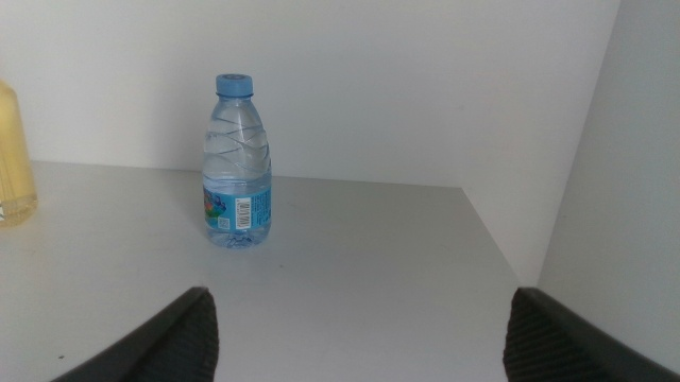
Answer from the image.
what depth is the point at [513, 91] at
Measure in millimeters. 624 millimeters, roughly.
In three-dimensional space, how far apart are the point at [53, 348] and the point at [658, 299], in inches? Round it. Roughly 22 inches.
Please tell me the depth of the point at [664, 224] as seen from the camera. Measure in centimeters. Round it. I'd estimate 49 centimeters.
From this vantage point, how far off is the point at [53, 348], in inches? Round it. I'd estimate 14 inches.
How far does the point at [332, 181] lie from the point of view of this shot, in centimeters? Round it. It's roughly 67 centimeters from the lens.
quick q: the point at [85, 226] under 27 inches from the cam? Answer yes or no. yes
